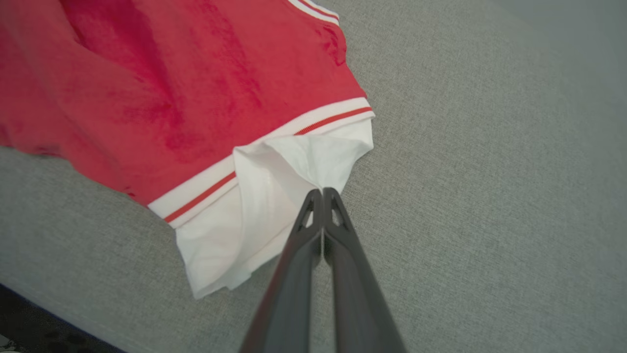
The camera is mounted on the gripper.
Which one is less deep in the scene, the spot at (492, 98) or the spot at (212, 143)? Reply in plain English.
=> Looks like the spot at (212, 143).
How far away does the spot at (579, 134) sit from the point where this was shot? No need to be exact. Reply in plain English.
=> Estimated at 25 cm.
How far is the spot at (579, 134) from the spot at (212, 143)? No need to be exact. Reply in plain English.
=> About 36 cm, straight-line.
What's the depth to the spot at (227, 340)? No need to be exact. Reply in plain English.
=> 14 cm, roughly.
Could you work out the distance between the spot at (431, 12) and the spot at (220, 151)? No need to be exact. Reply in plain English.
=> 25 cm or so.
